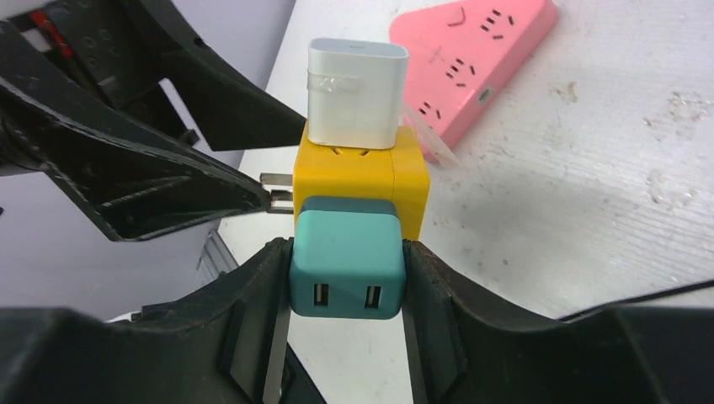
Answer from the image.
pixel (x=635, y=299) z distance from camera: 20.0 cm.
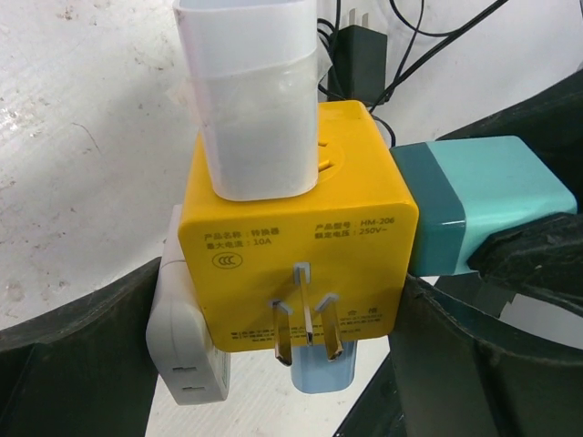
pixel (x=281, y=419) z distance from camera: 29.3 cm.
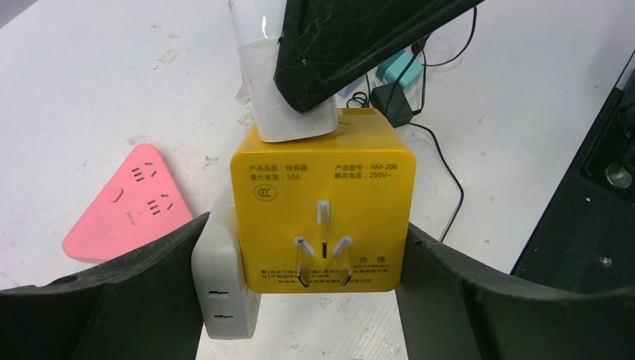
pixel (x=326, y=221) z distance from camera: 10.5 cm.
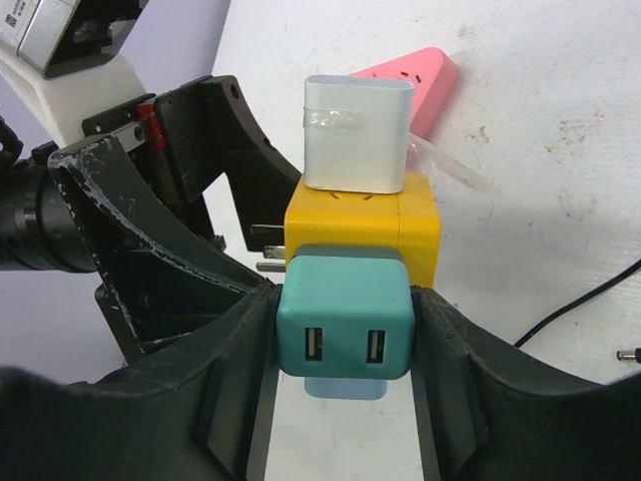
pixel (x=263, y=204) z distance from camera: 24.9 cm.
